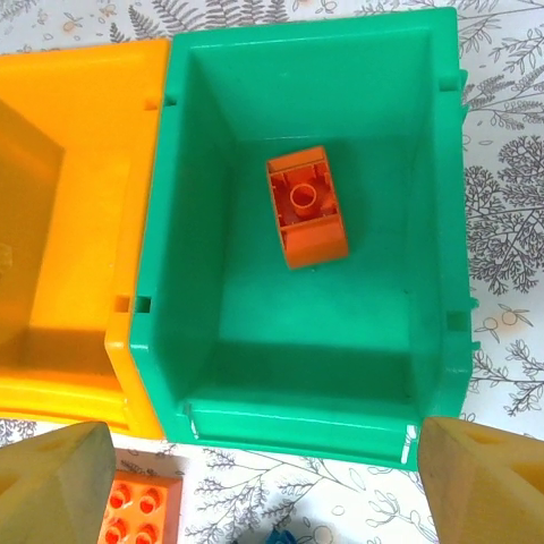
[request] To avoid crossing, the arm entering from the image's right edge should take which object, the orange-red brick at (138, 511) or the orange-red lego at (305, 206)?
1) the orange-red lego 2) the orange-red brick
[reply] 1)
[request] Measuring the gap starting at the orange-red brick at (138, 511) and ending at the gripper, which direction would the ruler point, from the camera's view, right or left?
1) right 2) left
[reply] 1)
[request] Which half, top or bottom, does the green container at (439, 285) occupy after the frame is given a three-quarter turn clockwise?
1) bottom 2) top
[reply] 2)
